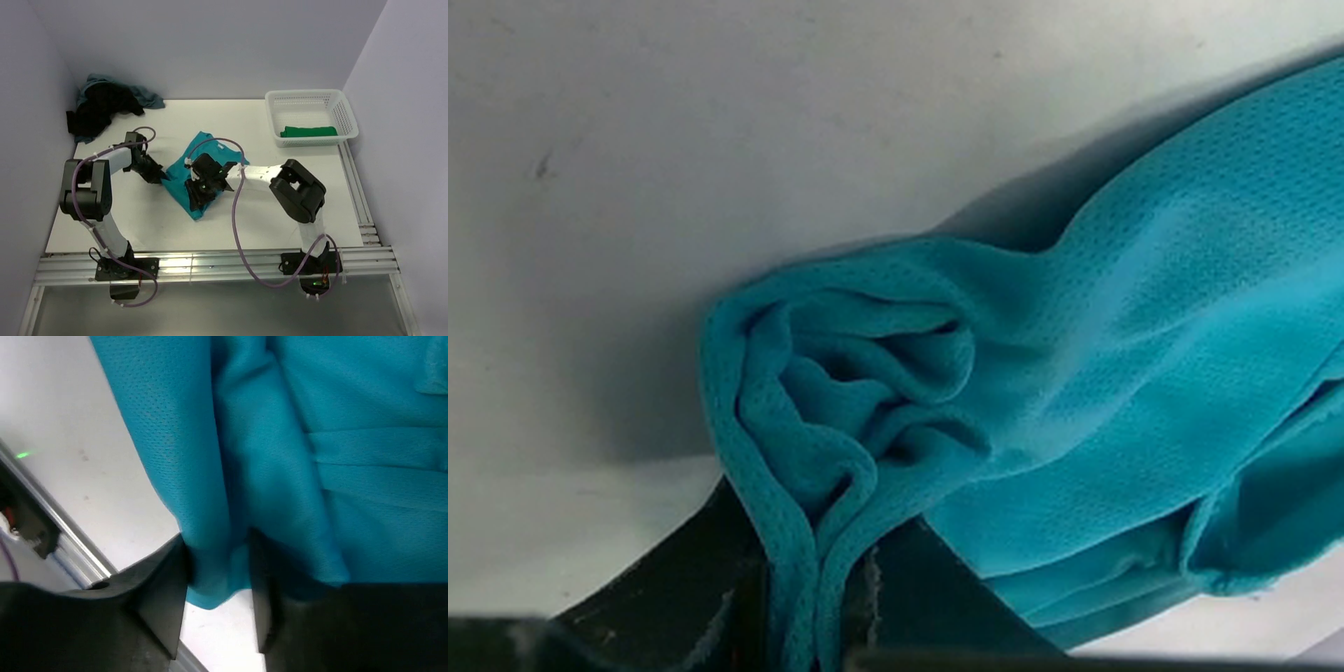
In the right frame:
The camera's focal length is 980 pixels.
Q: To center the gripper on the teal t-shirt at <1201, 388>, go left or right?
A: Right for the teal t-shirt at <1201, 388>.
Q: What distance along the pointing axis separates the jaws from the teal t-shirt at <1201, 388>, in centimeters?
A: 2.1 centimeters.
